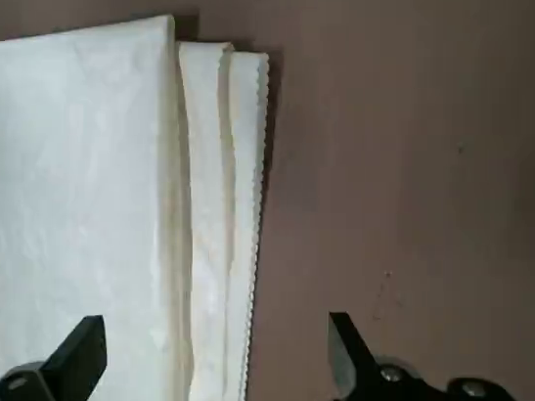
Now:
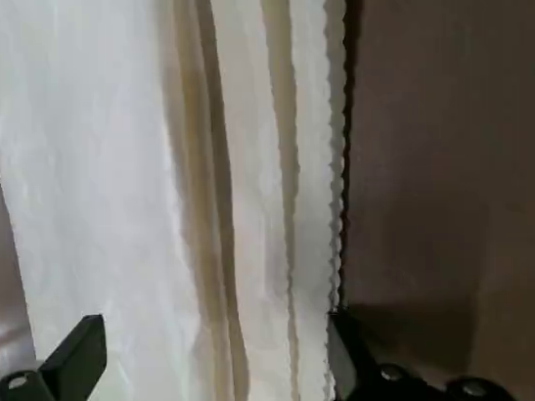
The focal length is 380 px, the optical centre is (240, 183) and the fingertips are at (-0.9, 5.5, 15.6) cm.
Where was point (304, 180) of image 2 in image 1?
[237, 252]
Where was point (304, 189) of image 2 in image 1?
[237, 257]
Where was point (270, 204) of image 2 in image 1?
[217, 266]
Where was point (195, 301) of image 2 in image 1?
[165, 322]
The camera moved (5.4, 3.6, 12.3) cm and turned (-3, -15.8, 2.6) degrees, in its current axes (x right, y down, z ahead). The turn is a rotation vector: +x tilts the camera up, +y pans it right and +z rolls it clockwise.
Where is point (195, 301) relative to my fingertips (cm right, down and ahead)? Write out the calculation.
Match in image 1: (165, 322)
Lens distortion: small
Without the rotation = (165, 322) rotated by (3, 15.8, -2.6) degrees = (277, 299)
Disparity in x = 277 - 195 = 82 px
Pixels from centre = 277 - 240 = 37 px
Depth = (focal length × move right - pixels from centre × move ahead) / disparity = (380 × 5.4 - 37 × 12.3) / 82 = (2052 - 455.1) / 82 = 1596.9 / 82 = 19.5 cm
Right of the camera = (x - centre x) × depth / focal length = (195 - 240) × 19.5 / 380 = -2.3 cm
Down from the camera = (y - centre y) × depth / focal length = (301 - 183) × 19.5 / 380 = 6.1 cm
Offset = (right, down, depth) - fingertips = (-2.3, 6.1, 19.5) - (-0.9, 5.5, 15.6) = (-1.4, 0.6, 3.9) cm
Between the fingers? no
